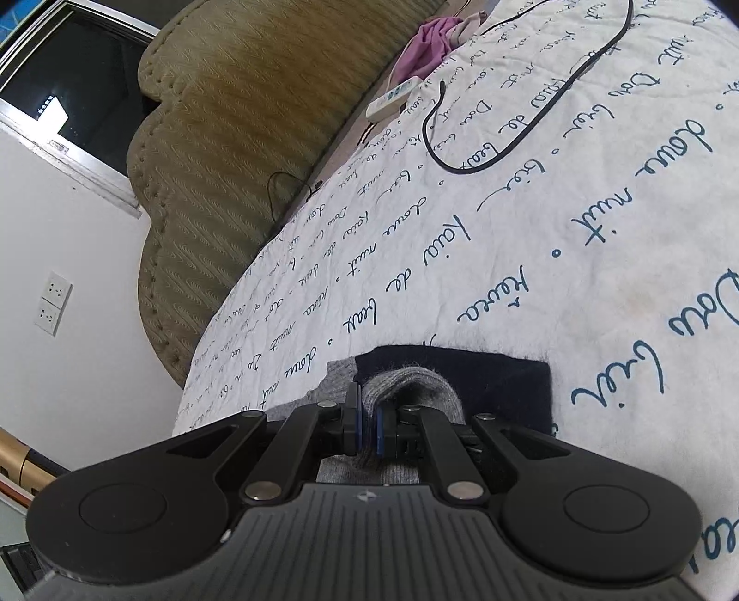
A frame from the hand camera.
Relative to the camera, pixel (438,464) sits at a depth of 6.6 cm.
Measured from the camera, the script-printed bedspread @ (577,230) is 13.1 cm away.
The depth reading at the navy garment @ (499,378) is 12.6 cm.
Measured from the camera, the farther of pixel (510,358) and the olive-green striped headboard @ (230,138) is the olive-green striped headboard @ (230,138).
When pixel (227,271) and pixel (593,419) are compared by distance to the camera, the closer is pixel (593,419).
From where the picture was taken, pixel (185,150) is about 82.4 cm away.
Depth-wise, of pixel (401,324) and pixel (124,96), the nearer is pixel (401,324).
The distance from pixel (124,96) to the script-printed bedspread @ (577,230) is 416.4 cm.
